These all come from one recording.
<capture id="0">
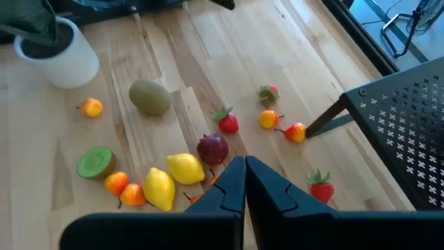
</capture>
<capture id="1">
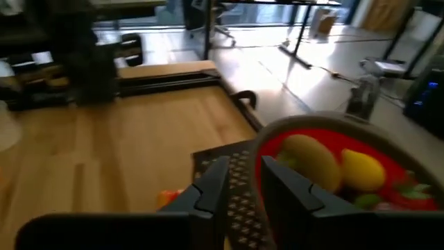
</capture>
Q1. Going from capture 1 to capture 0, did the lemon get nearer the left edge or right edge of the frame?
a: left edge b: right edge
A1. a

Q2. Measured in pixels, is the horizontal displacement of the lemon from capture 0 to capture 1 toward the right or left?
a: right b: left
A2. a

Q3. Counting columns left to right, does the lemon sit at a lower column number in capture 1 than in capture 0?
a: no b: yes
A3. a

